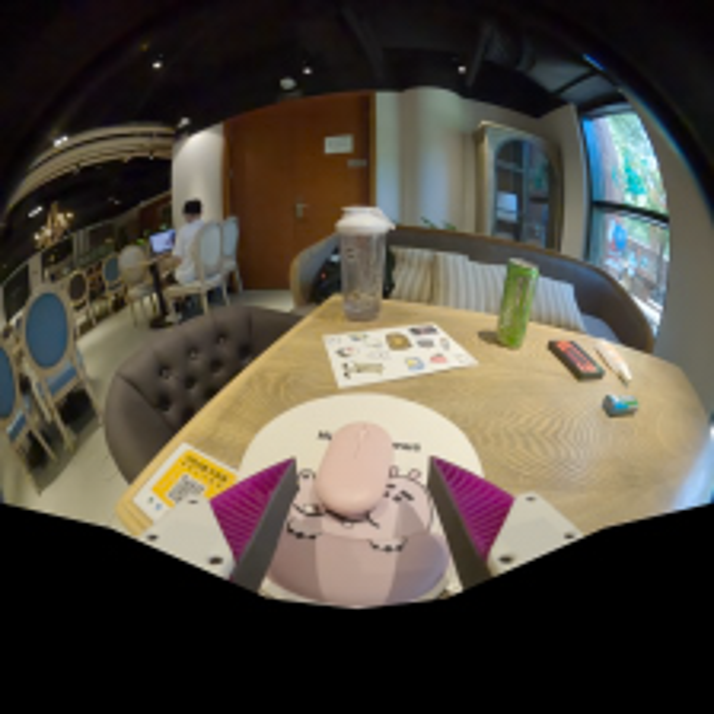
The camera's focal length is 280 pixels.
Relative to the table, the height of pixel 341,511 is 0.017m.
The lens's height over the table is 0.213m.
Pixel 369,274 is 0.096m above the table.
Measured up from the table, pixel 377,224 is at 0.188m.
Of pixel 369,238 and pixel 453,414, pixel 453,414 is lower.
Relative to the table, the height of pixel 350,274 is 0.097m.
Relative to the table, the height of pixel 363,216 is 0.203m.
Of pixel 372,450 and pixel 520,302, pixel 372,450 is lower.
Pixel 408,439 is 0.000m above the table.
